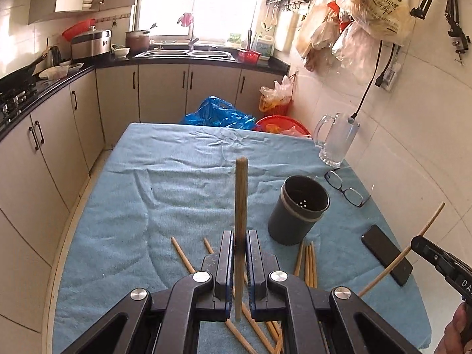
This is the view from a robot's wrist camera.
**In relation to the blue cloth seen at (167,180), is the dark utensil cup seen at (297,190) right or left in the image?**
right

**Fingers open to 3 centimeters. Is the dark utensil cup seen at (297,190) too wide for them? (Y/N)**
Y.

